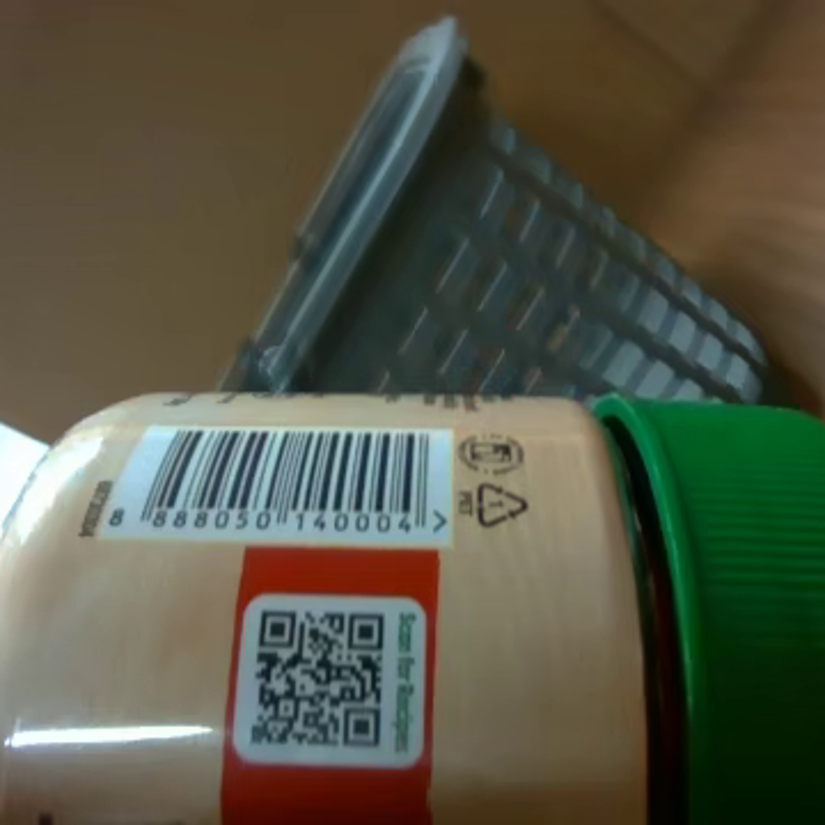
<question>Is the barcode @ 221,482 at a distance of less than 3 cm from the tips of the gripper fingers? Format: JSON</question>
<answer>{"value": false}</answer>
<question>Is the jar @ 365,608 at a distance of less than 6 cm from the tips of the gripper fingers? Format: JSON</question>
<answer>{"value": true}</answer>
